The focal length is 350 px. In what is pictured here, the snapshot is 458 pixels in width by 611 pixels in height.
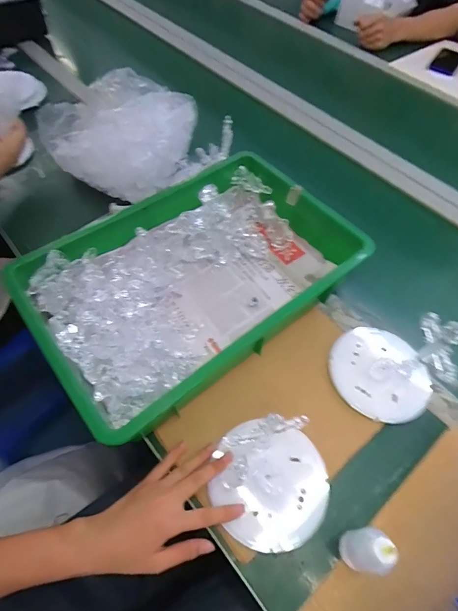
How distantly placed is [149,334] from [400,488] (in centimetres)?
34.1

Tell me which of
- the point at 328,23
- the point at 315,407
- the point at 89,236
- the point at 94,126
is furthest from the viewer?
the point at 328,23

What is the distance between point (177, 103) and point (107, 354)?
0.43 metres

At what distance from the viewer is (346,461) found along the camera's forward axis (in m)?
0.41

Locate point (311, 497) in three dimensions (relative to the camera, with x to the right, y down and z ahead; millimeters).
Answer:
(92, 213, 387)

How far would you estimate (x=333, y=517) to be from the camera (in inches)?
14.96

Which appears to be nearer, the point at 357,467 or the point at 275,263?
the point at 357,467

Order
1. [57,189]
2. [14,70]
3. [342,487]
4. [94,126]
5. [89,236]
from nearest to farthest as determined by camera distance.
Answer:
[342,487], [89,236], [94,126], [57,189], [14,70]

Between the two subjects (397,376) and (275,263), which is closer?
(397,376)

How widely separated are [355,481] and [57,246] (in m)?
0.47

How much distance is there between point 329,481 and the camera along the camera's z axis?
0.40 meters

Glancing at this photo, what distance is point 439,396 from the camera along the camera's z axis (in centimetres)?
45.5

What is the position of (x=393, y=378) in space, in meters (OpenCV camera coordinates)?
(0.216, 0.096, 0.458)

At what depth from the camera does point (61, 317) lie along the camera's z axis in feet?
1.42

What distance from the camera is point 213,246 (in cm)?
54.7

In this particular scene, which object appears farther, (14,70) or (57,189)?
(14,70)

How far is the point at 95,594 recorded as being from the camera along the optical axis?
0.43m

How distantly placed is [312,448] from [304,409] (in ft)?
0.15

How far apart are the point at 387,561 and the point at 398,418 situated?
7.06 inches

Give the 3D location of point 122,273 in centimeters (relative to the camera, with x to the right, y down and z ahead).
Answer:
(-14.9, -4.4, 48.5)

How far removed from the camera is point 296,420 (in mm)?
340

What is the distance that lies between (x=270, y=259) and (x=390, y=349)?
223mm

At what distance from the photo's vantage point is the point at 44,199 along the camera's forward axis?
0.75 metres
